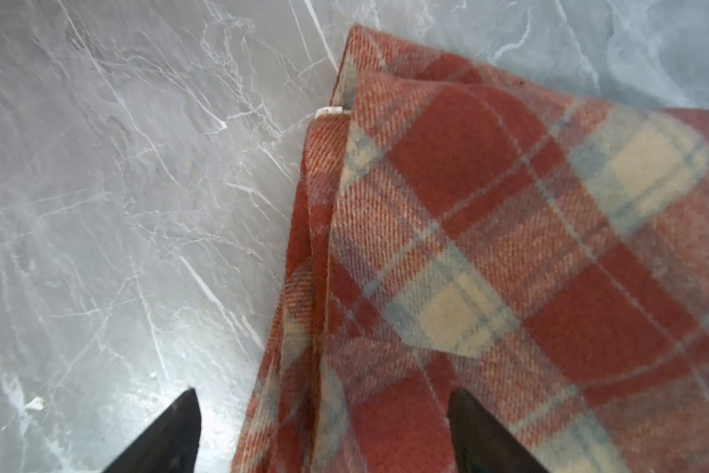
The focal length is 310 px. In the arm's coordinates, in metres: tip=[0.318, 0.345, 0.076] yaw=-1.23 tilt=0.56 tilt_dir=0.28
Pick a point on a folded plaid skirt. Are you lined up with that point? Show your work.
Folded plaid skirt: pixel (512, 250)
Spot straight below the gripper: (318, 379)
Error right in the picture: about 0.080 m
Error up in the picture: about 0.045 m
Picture right, in the arm's axes = (cos(yaw), sin(yaw)) = (cos(-1.23), sin(-1.23)) = (0.334, -0.942)
Picture up, in the arm's axes = (-sin(yaw), cos(yaw)) = (0.942, 0.334)
Move = error right * picture right + error up * picture up = 0.080 * (0.334, -0.942) + 0.045 * (0.942, 0.334) = (0.069, -0.060) m
Goal = tip + move = (0.318, 0.345) + (0.069, -0.060) = (0.387, 0.285) m
Distance to move = sqrt(0.069^2 + (-0.060)^2) = 0.091 m
Lined up (within 0.02 m)? 0.091 >= 0.02, so no
